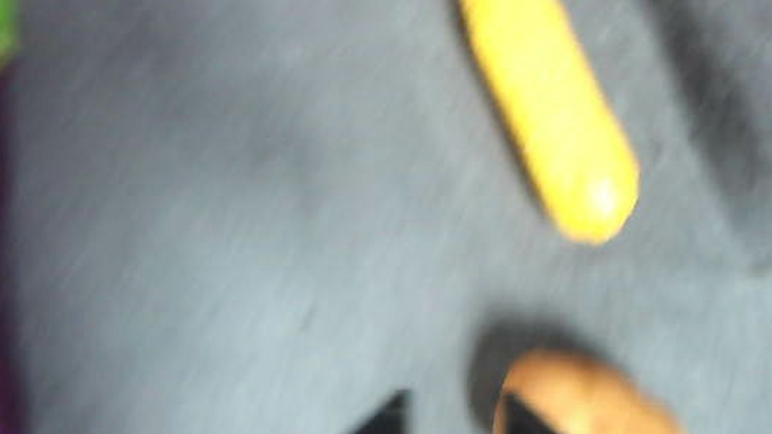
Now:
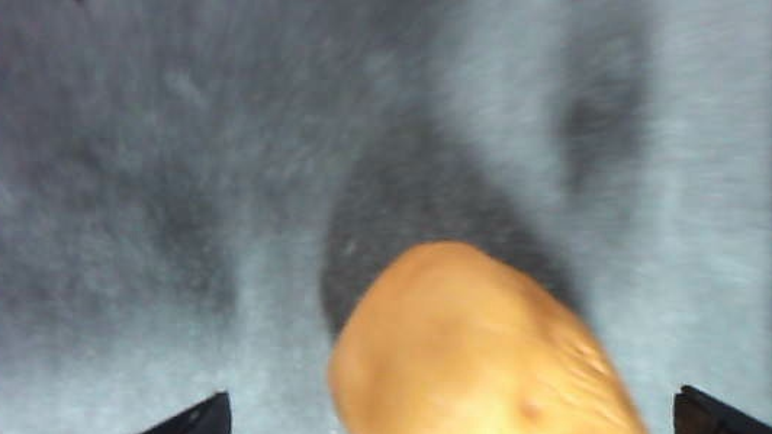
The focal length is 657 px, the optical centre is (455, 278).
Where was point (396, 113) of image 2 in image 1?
[467, 295]
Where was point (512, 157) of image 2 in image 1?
[537, 287]
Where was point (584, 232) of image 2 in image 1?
[594, 308]
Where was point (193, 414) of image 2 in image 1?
on the gripper
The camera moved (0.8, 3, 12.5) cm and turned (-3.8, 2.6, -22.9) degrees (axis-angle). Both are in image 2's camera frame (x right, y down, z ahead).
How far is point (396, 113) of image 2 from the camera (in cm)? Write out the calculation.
Same point in image 1: (467, 295)
Lens distortion: small
Without the rotation = (467, 295) rotated by (3.8, -2.6, 22.9) degrees = (439, 250)
Shift in y = 250 - 113 = 137 px
Pixels from centre = 250 - 278 = -28 px
Depth = (focal length * move down - pixels from centre * move ahead) / shift = (657 * 3 - (-28) * 12.5) / 137 = (1971 - (-350)) / 137 = 2321 / 137 = 16.9 cm
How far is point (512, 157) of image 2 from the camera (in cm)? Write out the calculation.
Same point in image 1: (537, 287)
Lens distortion: small
Without the rotation = (537, 287) rotated by (3.8, -2.6, 22.9) degrees = (506, 270)
Shift in y = 270 - 157 = 113 px
Pixels from centre = 270 - 278 = -8 px
Depth = (focal length * move down - pixels from centre * move ahead) / shift = (657 * 3 - (-8) * 12.5) / 113 = (1971 - (-100)) / 113 = 2071 / 113 = 18.3 cm
